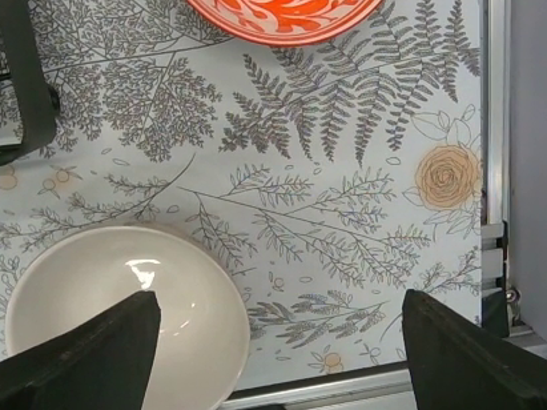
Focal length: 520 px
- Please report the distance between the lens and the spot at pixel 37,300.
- Roughly 25.7cm from the viewpoint.
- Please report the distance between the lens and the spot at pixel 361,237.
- Roughly 32.2cm from the viewpoint.
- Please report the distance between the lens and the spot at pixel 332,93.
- Roughly 29.9cm from the viewpoint.
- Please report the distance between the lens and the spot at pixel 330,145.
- Roughly 30.6cm from the viewpoint.
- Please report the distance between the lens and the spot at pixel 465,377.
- Roughly 9.6cm from the viewpoint.
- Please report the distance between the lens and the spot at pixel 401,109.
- Roughly 30.5cm from the viewpoint.
